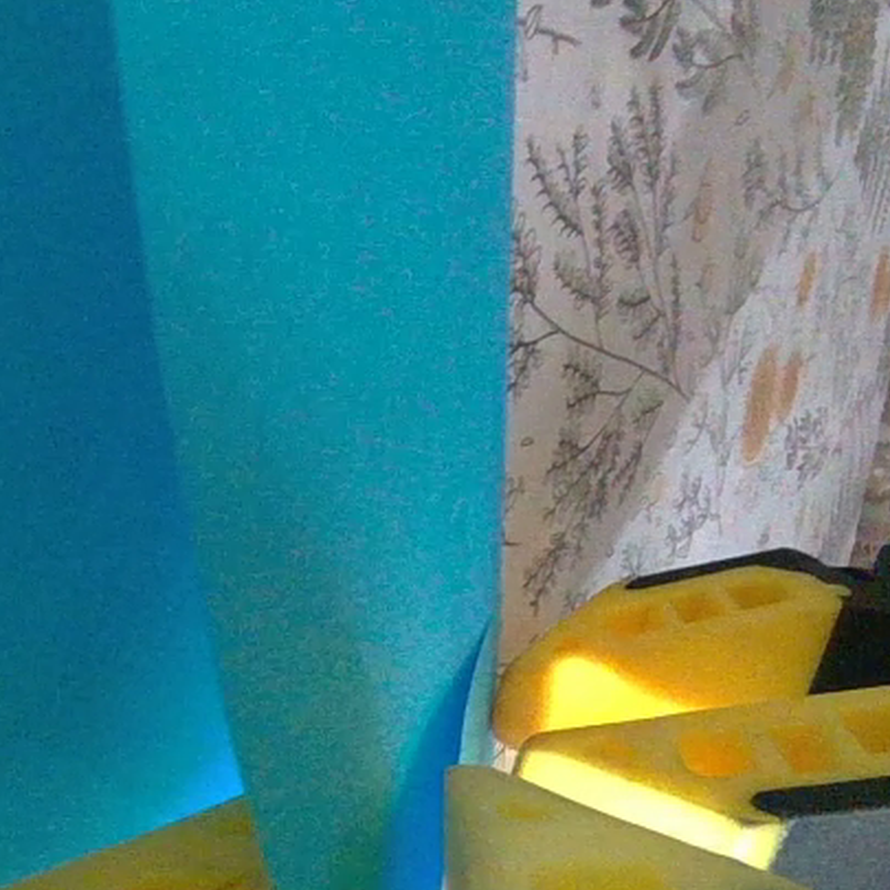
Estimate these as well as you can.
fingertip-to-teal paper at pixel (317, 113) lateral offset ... Left: 0.7 centimetres
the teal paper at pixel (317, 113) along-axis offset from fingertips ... 1.1 centimetres
